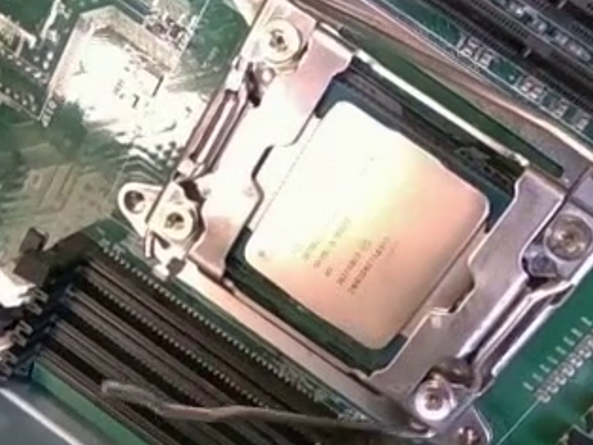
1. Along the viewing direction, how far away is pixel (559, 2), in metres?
0.140 metres
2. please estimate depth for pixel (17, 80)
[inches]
7.1 inches
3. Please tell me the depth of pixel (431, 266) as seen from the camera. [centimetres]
15.5 centimetres
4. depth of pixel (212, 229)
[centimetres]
16.7 centimetres
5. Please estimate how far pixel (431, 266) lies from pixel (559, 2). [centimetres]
5.6 centimetres
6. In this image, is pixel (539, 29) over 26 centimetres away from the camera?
no
